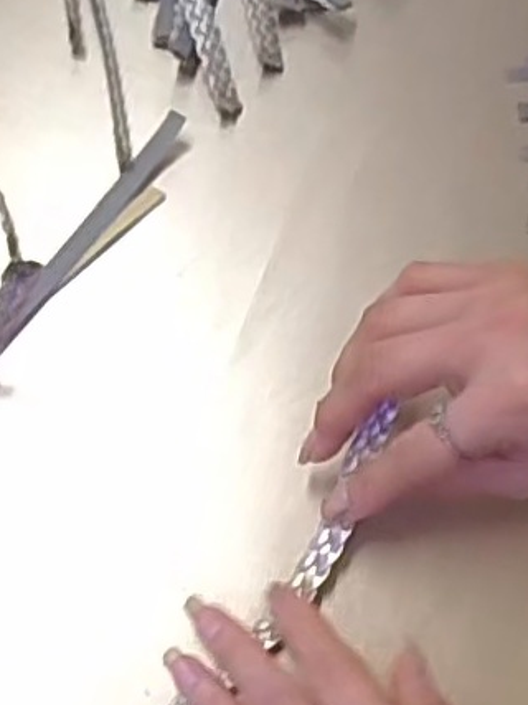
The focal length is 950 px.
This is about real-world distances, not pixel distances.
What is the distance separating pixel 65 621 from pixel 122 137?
0.208 metres

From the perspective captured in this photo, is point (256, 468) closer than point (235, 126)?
Yes

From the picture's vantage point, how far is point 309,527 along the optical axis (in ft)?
1.143

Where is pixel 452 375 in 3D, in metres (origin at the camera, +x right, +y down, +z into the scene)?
(0.058, 0.008, 0.298)

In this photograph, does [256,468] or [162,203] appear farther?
[162,203]

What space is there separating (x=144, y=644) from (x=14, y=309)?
0.428ft

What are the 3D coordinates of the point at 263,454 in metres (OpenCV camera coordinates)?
(-0.001, 0.040, 0.361)

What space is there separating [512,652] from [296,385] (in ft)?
0.417

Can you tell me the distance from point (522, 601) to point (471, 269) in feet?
0.388

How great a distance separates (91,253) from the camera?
15.78 inches

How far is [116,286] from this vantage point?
0.394 meters

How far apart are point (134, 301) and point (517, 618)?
19.2 centimetres

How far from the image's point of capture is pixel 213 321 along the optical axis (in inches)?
15.23

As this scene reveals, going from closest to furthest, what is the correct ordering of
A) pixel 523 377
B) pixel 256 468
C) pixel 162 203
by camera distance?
pixel 523 377, pixel 256 468, pixel 162 203

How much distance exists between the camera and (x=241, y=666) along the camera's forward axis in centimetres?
29.9

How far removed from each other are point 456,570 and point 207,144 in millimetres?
210

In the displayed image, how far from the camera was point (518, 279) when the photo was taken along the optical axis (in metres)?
0.313

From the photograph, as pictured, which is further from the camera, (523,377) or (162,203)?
(162,203)

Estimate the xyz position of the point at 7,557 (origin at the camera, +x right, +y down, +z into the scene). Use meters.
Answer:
(-0.095, 0.076, 0.340)

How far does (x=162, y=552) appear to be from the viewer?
33.9cm

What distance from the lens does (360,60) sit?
0.449m

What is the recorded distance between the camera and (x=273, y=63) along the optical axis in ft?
1.457

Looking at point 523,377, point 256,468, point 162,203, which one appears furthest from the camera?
point 162,203
